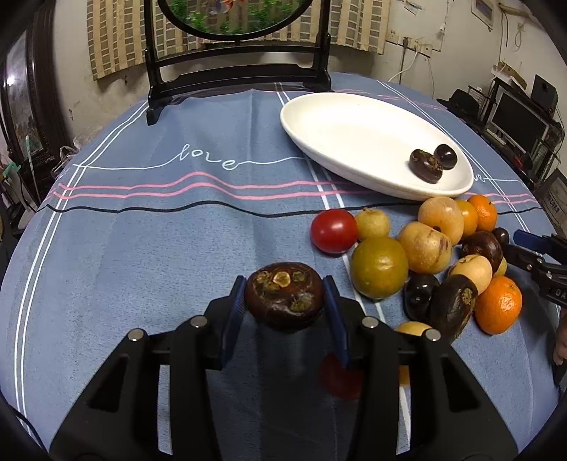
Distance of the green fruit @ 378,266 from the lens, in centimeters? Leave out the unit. 11.2
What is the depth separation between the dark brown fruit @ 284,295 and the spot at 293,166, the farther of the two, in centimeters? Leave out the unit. 10.9
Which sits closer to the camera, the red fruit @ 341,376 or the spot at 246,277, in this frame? red fruit @ 341,376
